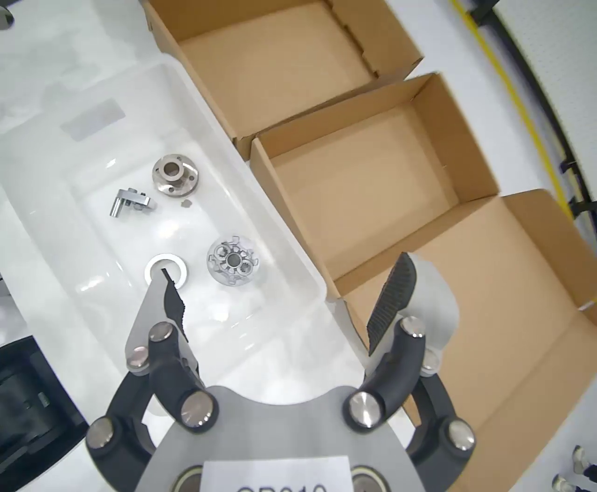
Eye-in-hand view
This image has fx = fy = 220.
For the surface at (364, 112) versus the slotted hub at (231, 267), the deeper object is the surface at (364, 112).
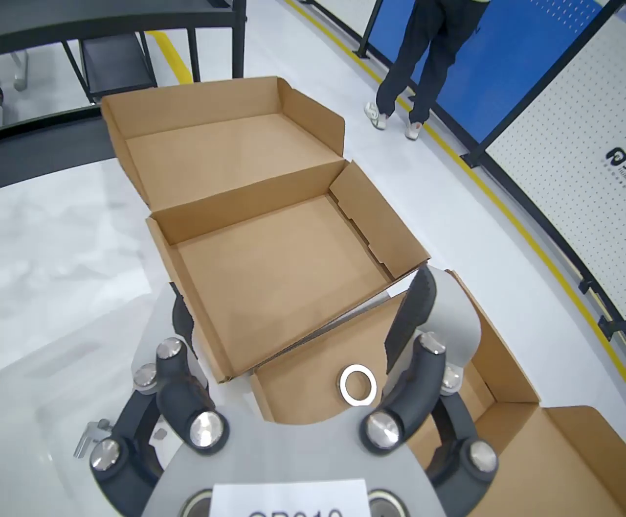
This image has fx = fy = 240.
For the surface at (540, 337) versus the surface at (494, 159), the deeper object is the surface at (494, 159).
